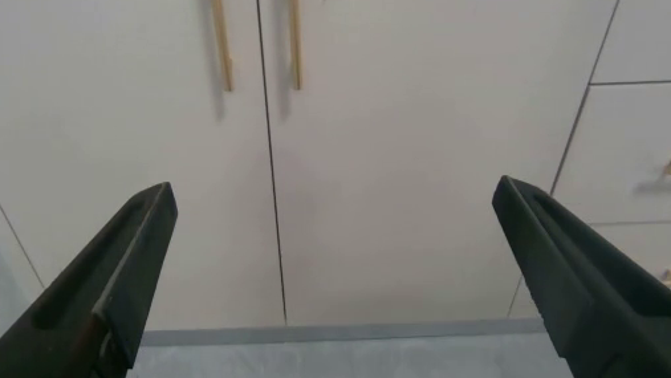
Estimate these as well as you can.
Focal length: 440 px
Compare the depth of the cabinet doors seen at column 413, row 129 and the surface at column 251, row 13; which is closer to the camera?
Should be the surface at column 251, row 13.
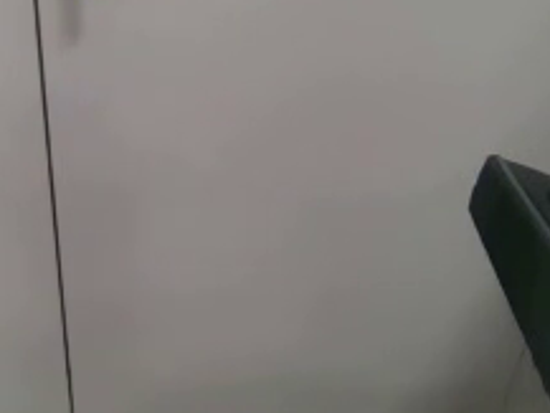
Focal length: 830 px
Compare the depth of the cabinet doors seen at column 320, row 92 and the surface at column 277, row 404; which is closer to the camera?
Should be the cabinet doors seen at column 320, row 92.
